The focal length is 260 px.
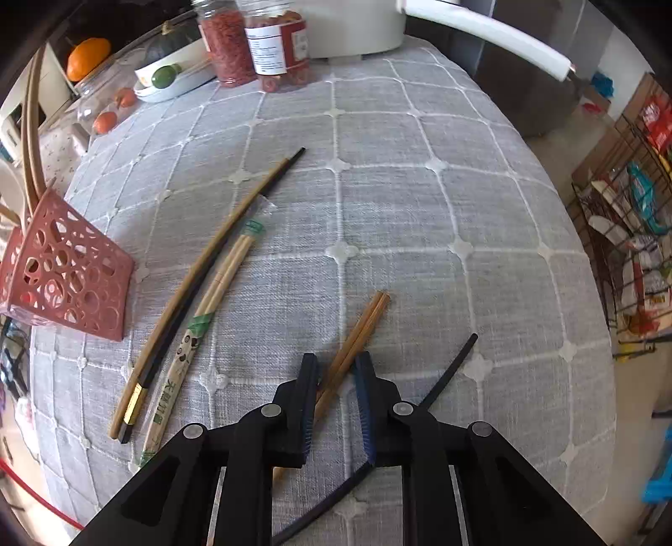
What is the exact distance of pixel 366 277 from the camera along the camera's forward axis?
0.139 meters

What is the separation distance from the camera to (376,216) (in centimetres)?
15.1

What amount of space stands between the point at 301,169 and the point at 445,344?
145 millimetres

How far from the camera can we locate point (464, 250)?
141mm

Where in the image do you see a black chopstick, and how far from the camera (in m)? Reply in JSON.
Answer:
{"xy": [445, 374], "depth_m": 0.121}

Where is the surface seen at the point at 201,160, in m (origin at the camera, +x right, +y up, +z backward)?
(-0.116, 0.115, -0.176)

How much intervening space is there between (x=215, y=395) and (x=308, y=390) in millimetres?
66

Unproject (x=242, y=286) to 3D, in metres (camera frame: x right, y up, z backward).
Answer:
(-0.054, 0.005, -0.141)

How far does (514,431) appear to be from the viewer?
4.16 inches

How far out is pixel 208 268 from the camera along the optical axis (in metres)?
0.143

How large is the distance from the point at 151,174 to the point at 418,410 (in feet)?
0.893

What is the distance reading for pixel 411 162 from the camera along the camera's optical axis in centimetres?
16.3

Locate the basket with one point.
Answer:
(72, 277)

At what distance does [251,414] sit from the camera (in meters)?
0.075

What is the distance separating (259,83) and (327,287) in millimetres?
266

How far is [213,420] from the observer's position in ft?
0.387

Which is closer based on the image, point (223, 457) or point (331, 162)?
point (223, 457)

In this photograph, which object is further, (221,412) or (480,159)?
(480,159)
